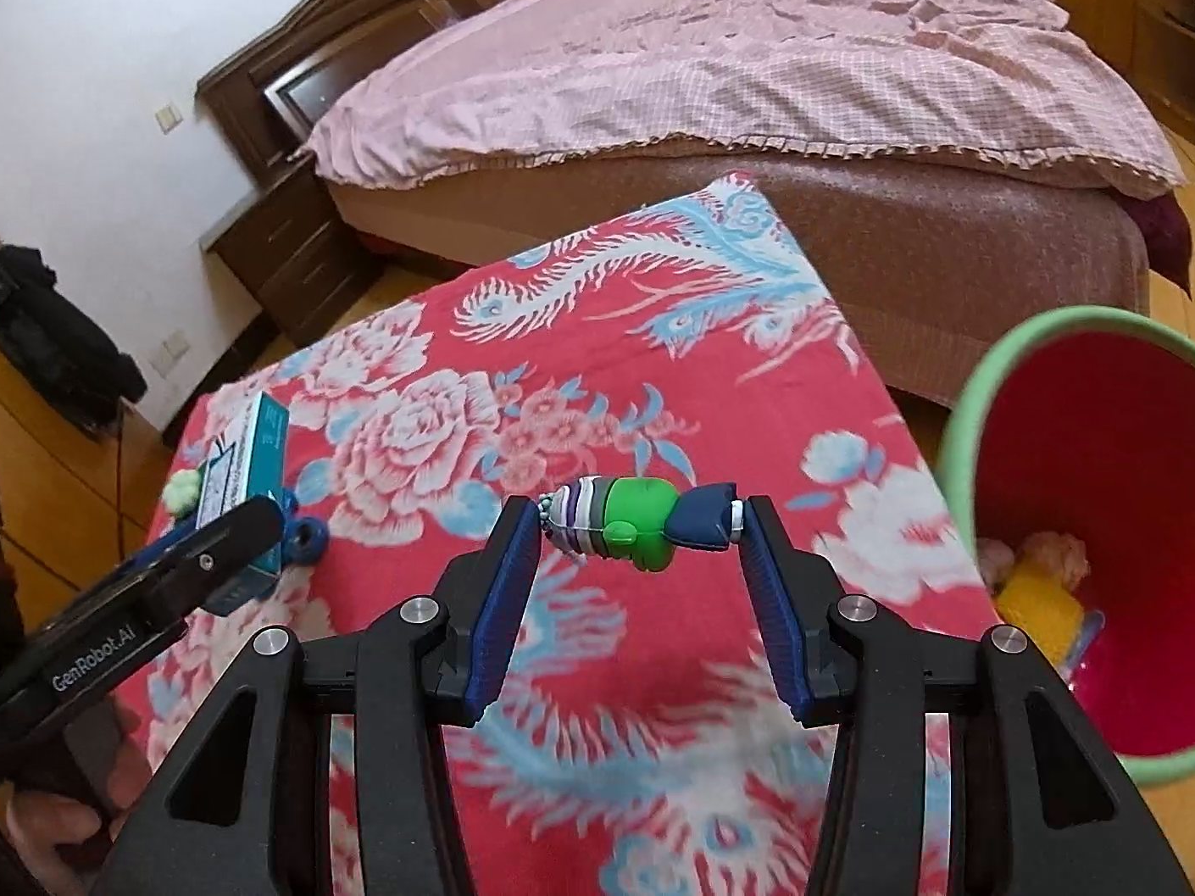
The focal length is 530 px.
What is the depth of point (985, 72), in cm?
40.3
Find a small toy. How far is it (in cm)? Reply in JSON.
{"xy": [596, 514], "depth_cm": 10.9}
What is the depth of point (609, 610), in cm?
17.7
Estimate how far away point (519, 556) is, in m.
0.095
